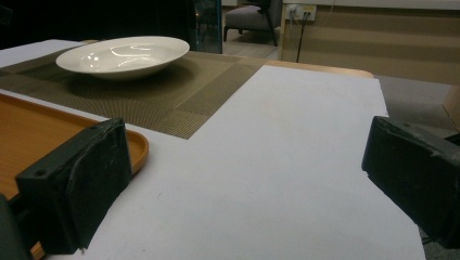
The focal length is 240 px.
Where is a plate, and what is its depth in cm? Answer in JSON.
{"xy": [124, 59], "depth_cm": 45.4}
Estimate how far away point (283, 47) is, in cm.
145.9
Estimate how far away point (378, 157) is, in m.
0.083
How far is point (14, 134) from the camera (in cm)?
25.0
